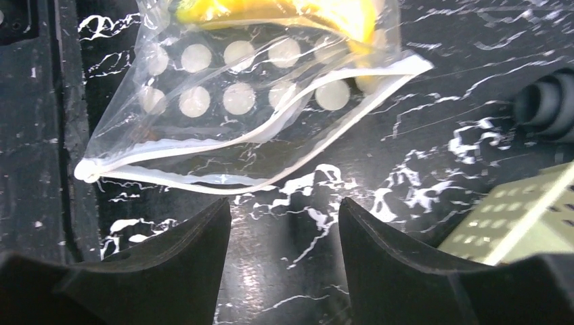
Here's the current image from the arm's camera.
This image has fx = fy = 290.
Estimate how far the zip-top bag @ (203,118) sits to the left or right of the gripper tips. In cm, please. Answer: Approximately 6.6 centimeters to the left.
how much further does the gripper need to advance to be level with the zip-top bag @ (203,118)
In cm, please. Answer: About 11.9 centimeters.
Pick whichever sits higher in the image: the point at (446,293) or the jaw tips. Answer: The jaw tips are higher in the image.
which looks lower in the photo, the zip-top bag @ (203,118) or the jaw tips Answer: In the photo, the jaw tips appear lower than the zip-top bag @ (203,118).
